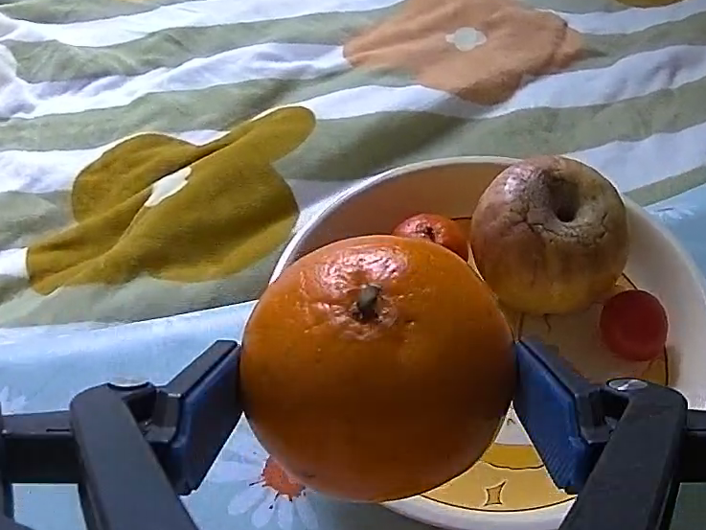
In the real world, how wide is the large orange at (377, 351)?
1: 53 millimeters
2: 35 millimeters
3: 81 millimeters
1
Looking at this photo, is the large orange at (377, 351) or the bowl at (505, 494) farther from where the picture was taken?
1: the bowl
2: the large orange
1
